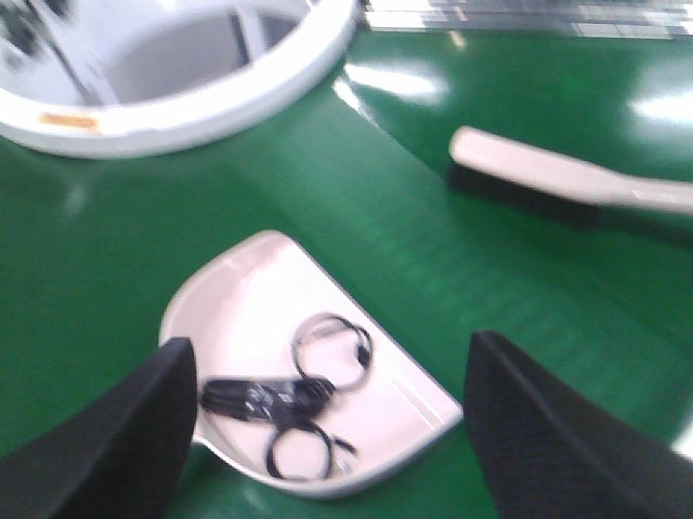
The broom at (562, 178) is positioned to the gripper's right.
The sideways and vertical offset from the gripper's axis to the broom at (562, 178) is 20.8 cm to the right and 5.5 cm down.
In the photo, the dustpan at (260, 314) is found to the left of the gripper.
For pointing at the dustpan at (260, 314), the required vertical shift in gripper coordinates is down.
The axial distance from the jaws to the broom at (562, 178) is 34.9 cm.
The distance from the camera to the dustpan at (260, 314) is 47.5 cm.
